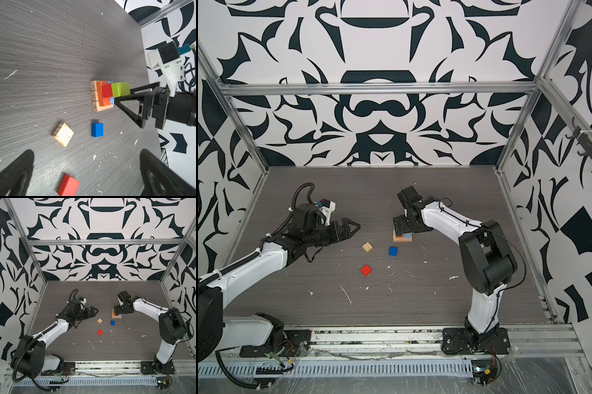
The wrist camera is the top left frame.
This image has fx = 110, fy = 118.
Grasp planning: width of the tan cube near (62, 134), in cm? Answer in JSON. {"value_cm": 3.3}
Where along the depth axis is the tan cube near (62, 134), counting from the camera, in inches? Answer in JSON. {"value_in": 8.0}
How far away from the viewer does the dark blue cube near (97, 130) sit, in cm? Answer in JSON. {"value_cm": 26.4}
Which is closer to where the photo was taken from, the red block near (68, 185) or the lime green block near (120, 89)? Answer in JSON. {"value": "red block"}
